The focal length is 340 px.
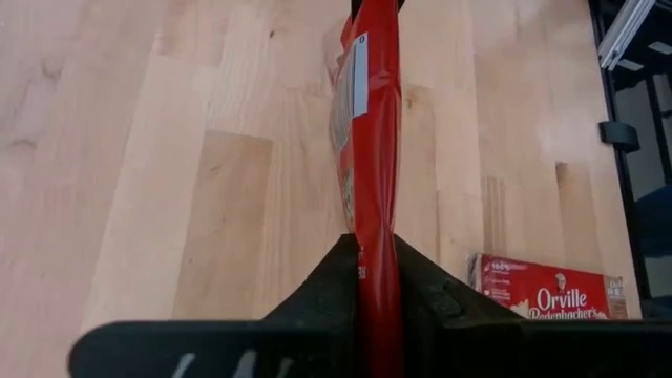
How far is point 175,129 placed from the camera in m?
0.233

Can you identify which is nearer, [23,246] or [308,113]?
[23,246]

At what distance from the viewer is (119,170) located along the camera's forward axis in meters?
0.216

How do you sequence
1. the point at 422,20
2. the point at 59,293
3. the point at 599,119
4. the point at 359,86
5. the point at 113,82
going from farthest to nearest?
the point at 599,119 → the point at 422,20 → the point at 113,82 → the point at 59,293 → the point at 359,86

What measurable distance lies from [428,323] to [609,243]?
1.227 feet

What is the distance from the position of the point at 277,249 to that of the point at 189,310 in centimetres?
6.6

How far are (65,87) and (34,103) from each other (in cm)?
2.0

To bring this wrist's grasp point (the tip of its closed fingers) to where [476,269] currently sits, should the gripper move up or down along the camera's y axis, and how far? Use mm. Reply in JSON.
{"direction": "down", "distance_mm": 43}

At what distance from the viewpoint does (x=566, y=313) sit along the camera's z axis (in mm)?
280

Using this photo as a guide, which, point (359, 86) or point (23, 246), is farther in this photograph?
point (23, 246)

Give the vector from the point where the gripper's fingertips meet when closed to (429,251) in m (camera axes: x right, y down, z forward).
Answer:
(0.062, 0.028, 0.161)

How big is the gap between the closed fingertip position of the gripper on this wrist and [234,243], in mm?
143

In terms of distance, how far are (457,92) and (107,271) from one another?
311 millimetres

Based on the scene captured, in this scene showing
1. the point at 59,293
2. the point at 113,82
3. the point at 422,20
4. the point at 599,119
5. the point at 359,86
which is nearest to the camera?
the point at 359,86

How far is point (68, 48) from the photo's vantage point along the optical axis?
0.737 ft

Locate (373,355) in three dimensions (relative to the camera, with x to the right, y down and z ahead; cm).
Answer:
(0.8, 3.7, 7.6)

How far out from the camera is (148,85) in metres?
0.235

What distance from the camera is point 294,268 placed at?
0.235m

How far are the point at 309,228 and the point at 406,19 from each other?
225 millimetres

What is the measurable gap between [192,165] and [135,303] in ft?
0.304

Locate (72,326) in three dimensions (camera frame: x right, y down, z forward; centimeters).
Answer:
(-15.0, 7.5, 18.9)

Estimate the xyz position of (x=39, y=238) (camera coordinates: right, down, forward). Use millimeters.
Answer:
(-173, 27, 195)

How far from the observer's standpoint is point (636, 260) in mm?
342

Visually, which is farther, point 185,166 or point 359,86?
point 185,166

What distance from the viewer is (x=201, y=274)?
0.709 ft

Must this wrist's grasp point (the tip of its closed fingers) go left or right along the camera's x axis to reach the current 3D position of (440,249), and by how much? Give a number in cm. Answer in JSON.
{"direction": "right", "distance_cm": 7.2}

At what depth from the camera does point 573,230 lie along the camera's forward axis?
1.063 feet
